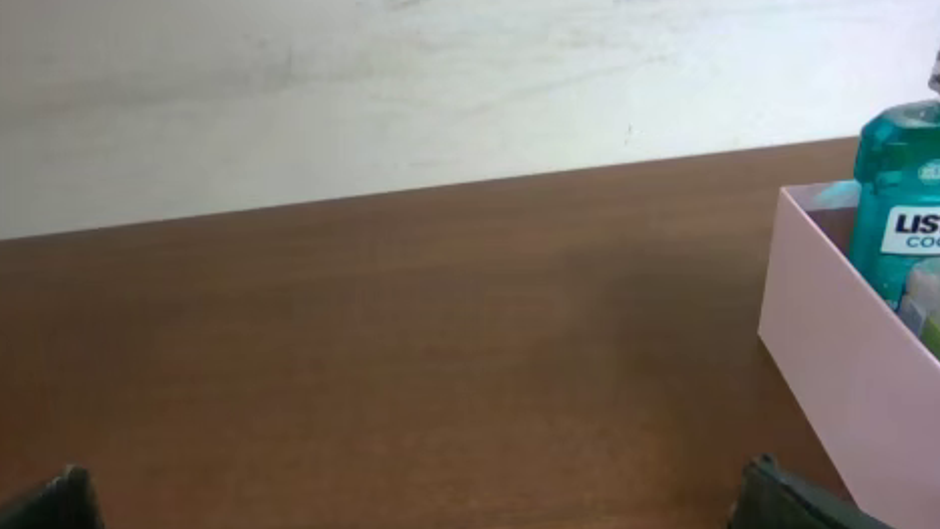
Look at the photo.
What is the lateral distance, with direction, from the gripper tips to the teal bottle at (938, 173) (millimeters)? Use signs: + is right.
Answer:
223
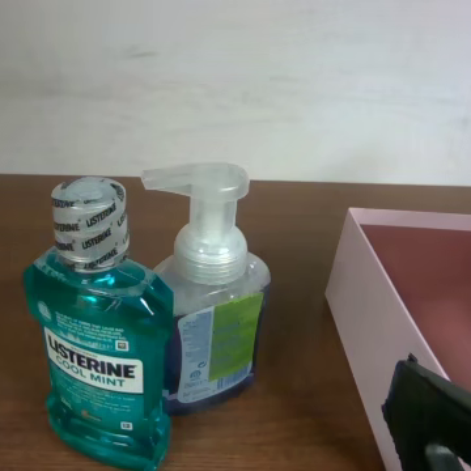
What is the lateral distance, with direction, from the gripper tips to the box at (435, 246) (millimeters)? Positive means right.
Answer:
211
